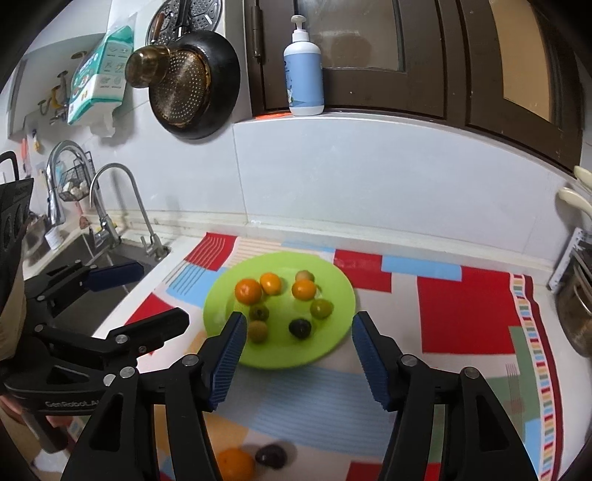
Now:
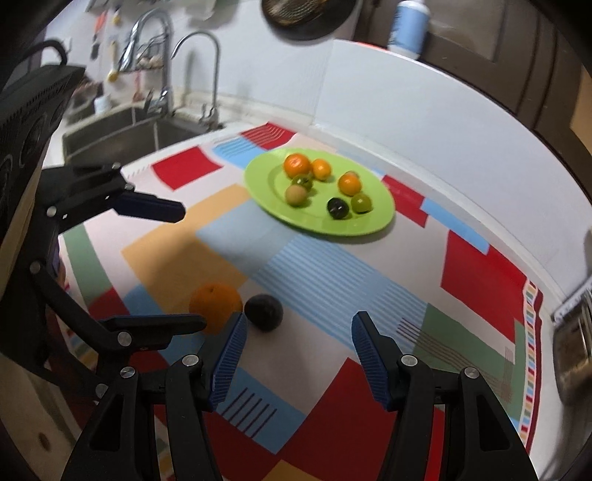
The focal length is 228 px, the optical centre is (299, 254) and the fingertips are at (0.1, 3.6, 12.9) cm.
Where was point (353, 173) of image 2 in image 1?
[303, 273]
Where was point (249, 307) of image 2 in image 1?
[258, 459]
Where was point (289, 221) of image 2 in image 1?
[260, 365]
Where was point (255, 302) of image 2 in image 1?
[263, 454]
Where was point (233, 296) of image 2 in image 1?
[242, 456]
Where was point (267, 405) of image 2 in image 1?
out of view
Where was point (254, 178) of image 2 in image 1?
[213, 314]
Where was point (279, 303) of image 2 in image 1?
[281, 450]
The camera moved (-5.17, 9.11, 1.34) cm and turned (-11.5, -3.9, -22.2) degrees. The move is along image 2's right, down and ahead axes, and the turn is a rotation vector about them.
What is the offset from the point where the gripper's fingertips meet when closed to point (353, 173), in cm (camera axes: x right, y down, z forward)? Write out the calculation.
Match in image 1: (303, 273)
Lens distortion: too large to triangulate
Depth by eye ≈ 32.9 cm
Right of the camera ≈ 8.3 cm
Down from the camera ≈ -12.5 cm
Offset = (right, down, depth) - fingertips = (8.3, -12.5, 32.9) - (0.1, 3.6, 12.9) = (8.2, -16.1, 20.0) cm
Between the fingers? no
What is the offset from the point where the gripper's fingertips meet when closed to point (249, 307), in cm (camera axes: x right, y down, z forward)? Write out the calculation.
Match in image 1: (258, 459)
Lens distortion: too large to triangulate
Depth by eye ≈ 16.5 cm
Right of the camera ≈ -3.8 cm
Down from the camera ≈ 4.0 cm
Offset = (right, down, depth) - fingertips = (-3.8, 4.0, 16.5) - (0.1, 3.6, 12.9) = (-3.9, 0.4, 3.6) cm
Between the fingers? no
